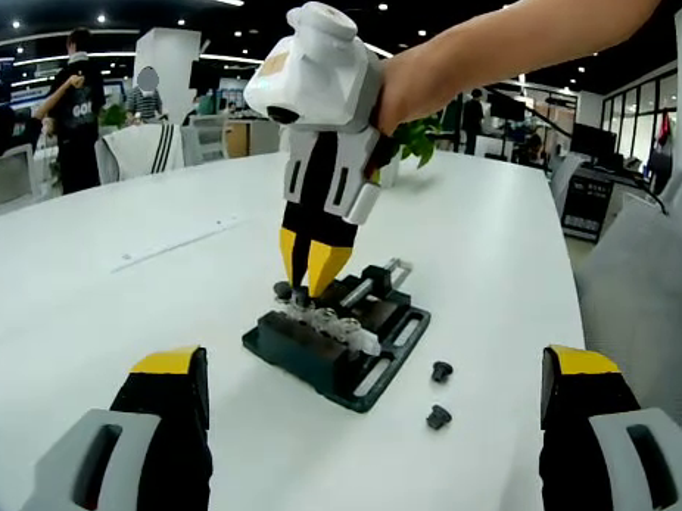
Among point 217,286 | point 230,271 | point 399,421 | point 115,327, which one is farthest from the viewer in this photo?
point 230,271

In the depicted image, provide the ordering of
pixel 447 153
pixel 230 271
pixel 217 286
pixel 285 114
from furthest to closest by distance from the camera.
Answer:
pixel 447 153
pixel 230 271
pixel 217 286
pixel 285 114

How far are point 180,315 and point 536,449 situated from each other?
362mm

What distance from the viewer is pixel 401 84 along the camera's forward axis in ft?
0.618

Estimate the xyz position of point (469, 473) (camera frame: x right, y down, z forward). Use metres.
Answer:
(0.082, 0.155, 0.163)

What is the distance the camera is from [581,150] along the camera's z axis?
242.3 centimetres

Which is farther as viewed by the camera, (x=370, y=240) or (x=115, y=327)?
(x=370, y=240)

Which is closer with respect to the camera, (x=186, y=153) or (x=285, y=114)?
(x=285, y=114)

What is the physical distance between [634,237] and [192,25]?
259.41 inches

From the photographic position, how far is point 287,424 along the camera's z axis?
0.208 meters

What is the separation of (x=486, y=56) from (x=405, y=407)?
27.8 cm

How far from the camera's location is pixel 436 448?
18.7 centimetres

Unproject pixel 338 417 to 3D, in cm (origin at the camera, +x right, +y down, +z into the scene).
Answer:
(-0.5, 12.5, 21.7)

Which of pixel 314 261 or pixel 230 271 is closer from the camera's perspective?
pixel 314 261

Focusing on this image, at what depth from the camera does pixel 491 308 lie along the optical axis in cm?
34.7

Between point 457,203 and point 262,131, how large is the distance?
516.2 cm

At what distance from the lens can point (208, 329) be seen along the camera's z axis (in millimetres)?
299

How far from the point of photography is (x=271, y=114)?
7.08 inches

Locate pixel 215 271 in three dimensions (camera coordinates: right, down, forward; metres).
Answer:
(-0.172, 0.025, 0.403)

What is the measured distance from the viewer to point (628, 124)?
340.3 centimetres

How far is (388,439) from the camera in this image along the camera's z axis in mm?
198

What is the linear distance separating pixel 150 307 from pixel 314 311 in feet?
0.693

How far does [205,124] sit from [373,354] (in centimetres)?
332.5
